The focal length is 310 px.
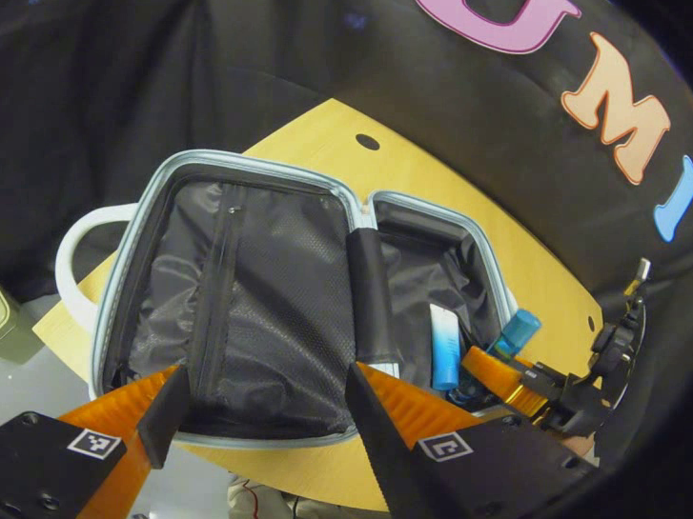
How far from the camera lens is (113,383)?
6.11 inches

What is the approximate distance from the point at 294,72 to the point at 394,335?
69.4 cm

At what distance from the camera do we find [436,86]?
544 mm

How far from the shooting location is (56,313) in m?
0.179

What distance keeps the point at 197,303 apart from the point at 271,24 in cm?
71.8

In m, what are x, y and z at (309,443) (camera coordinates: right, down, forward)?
(-0.019, 0.170, 0.206)

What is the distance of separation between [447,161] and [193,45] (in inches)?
27.82

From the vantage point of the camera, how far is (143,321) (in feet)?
0.649

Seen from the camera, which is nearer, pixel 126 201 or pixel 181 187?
pixel 181 187

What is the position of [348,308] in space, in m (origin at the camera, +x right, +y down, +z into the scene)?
(0.003, 0.053, 0.291)

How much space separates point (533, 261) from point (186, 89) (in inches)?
40.04

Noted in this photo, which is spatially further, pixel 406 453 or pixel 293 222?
pixel 293 222

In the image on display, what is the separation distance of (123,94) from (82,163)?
0.716 feet

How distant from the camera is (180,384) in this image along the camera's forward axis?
11.7 cm

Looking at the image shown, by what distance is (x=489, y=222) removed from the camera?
65.0 centimetres

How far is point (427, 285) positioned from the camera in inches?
16.92

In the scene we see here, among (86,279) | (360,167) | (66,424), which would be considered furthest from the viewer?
(360,167)

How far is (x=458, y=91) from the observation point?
0.538 m

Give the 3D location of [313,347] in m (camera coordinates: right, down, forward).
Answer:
(-0.026, 0.086, 0.252)

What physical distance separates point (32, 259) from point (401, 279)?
0.961m

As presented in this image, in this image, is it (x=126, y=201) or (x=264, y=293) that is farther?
(x=126, y=201)

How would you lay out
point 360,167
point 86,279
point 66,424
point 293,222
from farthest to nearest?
point 360,167
point 293,222
point 86,279
point 66,424

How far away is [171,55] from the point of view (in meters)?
0.480
